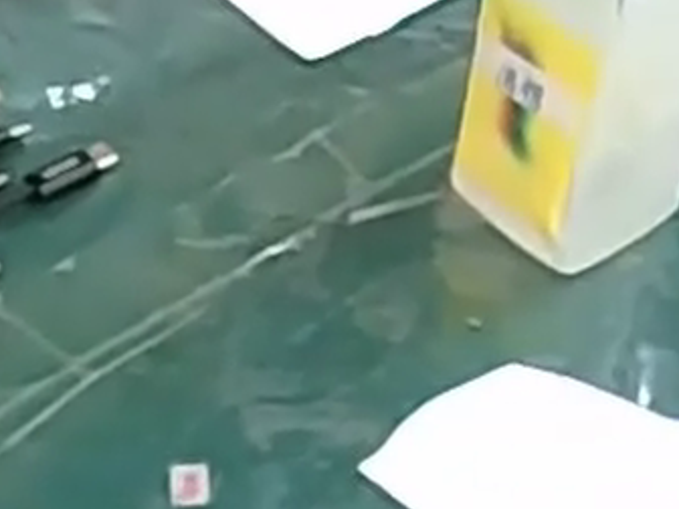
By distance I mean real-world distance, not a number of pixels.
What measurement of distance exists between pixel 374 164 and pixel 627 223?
0.263ft

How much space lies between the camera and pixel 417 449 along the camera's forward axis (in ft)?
1.340

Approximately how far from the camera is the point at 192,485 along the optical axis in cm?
40.1

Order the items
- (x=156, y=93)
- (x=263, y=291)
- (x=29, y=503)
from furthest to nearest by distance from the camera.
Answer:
(x=156, y=93) → (x=263, y=291) → (x=29, y=503)

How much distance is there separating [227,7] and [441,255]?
0.134 metres

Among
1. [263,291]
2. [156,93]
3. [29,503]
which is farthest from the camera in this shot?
[156,93]

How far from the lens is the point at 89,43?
519mm

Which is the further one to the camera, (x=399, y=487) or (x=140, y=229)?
(x=140, y=229)

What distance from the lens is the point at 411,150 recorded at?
491 mm

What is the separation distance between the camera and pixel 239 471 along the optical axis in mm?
404

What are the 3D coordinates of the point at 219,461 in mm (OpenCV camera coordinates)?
(-30, 52, 407)

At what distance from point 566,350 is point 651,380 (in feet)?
0.082

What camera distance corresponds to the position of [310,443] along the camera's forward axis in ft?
1.348

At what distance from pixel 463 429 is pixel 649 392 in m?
0.054

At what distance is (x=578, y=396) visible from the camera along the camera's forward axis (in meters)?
0.425

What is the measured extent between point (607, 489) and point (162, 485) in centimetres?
11.0

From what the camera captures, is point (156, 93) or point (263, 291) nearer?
point (263, 291)

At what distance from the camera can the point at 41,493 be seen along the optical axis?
400mm

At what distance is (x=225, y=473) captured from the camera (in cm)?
40.3

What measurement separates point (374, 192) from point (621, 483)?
4.86 inches

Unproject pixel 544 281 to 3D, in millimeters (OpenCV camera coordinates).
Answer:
(59, 8, 457)

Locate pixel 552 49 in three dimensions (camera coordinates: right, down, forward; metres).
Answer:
(0.056, -0.054, 0.414)

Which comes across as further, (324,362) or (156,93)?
(156,93)
